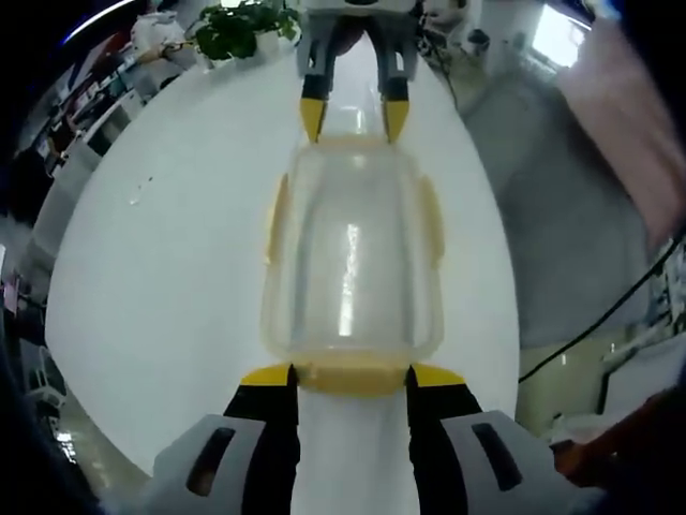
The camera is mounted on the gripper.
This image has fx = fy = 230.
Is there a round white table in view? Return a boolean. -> True
